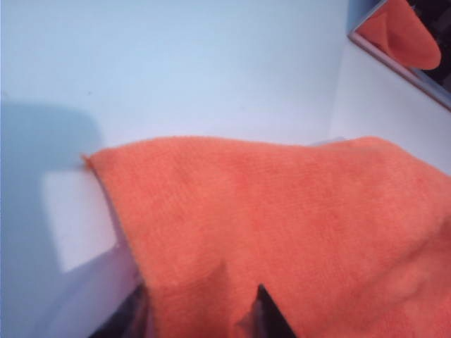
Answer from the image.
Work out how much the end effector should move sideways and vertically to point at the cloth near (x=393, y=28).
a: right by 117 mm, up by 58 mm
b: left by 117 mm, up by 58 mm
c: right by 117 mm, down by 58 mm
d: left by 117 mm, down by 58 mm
a: right by 117 mm, up by 58 mm
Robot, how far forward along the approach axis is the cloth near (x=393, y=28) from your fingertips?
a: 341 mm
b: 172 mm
b: 172 mm
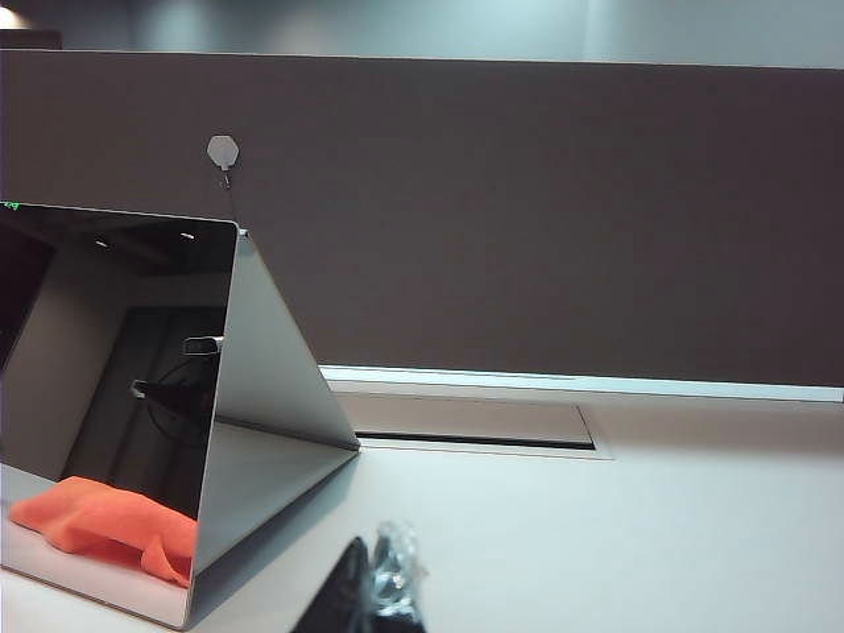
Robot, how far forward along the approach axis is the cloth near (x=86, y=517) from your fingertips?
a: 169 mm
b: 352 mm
a: 169 mm
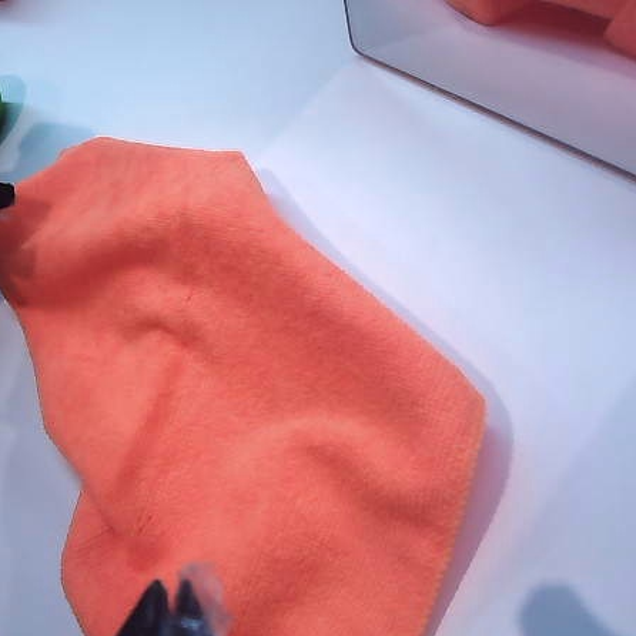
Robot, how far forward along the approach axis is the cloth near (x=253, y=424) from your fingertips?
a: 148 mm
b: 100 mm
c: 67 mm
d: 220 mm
a: 148 mm
